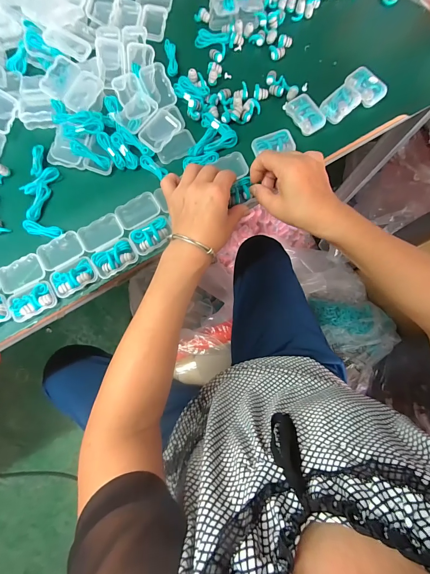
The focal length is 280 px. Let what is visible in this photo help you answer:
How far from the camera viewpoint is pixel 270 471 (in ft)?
0.808

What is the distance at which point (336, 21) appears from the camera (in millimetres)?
438

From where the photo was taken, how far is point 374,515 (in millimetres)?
184

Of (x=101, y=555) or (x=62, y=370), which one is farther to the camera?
(x=62, y=370)

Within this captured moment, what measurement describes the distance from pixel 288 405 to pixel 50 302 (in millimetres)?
317

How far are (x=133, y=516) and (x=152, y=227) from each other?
11.31 inches

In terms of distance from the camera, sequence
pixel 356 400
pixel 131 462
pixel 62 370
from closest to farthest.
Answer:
pixel 131 462
pixel 356 400
pixel 62 370

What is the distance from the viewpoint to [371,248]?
0.989ft

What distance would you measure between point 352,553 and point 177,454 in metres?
0.271

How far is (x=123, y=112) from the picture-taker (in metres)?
0.378

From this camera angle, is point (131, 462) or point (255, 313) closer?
point (131, 462)

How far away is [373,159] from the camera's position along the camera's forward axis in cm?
66.4

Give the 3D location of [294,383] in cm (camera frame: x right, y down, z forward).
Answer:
(10.9, 13.1, 37.8)

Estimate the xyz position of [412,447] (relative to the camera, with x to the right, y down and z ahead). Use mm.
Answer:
(177, 144, 247)

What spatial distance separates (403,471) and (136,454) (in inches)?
8.37

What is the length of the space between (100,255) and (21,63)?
324mm

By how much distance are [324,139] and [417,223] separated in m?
0.474

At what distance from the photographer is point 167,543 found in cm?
19.7

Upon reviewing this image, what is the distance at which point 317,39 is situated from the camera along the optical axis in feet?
1.403

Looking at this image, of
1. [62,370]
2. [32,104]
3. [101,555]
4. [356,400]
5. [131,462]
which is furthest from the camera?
[62,370]

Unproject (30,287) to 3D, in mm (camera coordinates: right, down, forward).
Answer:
(-231, 1, 346)

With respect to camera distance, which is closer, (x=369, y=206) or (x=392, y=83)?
(x=392, y=83)

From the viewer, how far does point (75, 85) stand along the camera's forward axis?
377 mm
